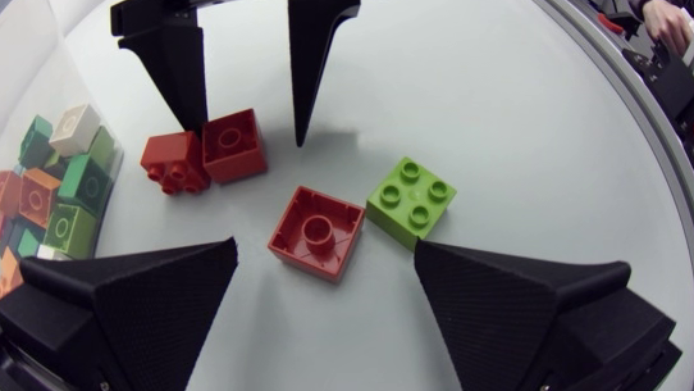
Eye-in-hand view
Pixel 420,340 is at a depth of 5 inches.
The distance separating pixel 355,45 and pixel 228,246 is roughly 7 inches.
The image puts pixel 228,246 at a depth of 4 inches.
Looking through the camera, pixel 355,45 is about 8 inches away.
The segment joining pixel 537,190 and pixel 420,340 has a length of 4 inches.
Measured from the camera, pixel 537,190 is 6 inches away.
